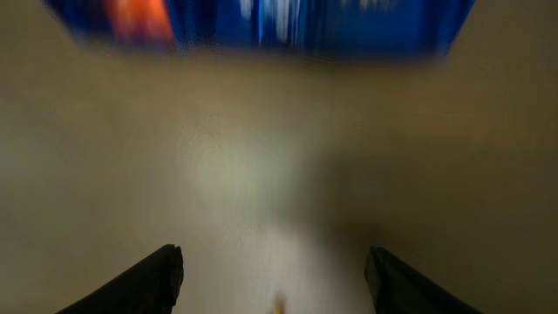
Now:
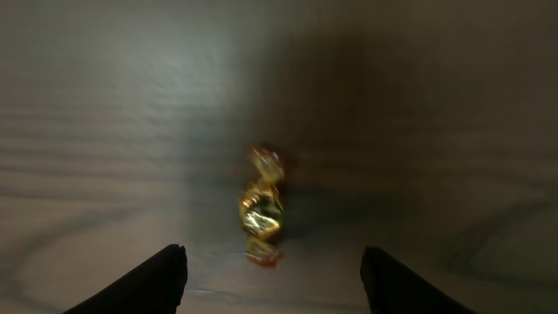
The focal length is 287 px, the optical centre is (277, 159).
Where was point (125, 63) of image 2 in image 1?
[309, 284]
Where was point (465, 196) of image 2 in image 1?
out of view
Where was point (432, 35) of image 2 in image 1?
[464, 290]
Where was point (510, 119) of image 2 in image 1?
out of view
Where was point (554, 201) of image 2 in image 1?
out of view
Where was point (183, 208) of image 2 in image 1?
out of view
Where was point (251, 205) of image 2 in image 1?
out of view
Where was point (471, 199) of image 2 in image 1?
out of view
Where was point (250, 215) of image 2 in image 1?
out of view
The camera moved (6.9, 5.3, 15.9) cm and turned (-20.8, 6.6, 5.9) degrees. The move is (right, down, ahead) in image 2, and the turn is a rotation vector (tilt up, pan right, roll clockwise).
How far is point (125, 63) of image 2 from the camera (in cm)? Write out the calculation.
Match in image 1: (309, 284)
Lens distortion: small
Without the rotation = (309, 284) rotated by (20.8, -6.6, -5.9) degrees = (281, 170)
Disparity in x = 281 - 125 = 156 px
Pixels from centre = 281 - 277 = 4 px
Depth = (focal length * move right - pixels from centre * move ahead) / disparity = (287 * 6.9 - 4 * 15.9) / 156 = (1980.3 - 63.6) / 156 = 1916.7 / 156 = 12.3 cm
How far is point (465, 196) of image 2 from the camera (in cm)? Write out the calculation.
Match in image 1: out of view, so can't triangulate
Depth ≈ 13.8 cm
